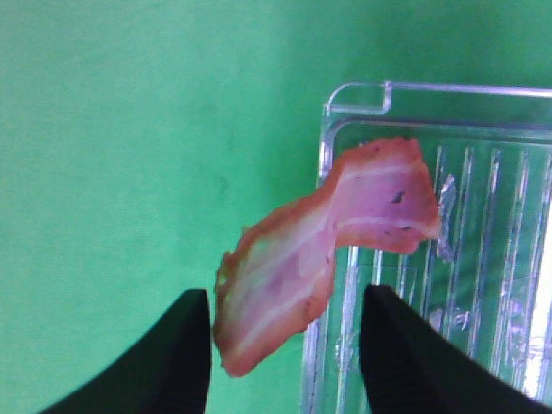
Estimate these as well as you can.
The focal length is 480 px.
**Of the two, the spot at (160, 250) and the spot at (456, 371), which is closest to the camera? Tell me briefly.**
Looks like the spot at (456, 371).

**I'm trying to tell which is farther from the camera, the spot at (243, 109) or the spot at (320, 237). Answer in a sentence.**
The spot at (243, 109), it's more distant.

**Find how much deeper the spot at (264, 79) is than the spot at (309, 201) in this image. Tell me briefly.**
Roughly 64 millimeters farther from the camera.

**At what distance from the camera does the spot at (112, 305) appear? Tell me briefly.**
Estimated at 234 millimeters.

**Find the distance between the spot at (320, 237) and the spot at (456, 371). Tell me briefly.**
Best guess: 73 millimeters.

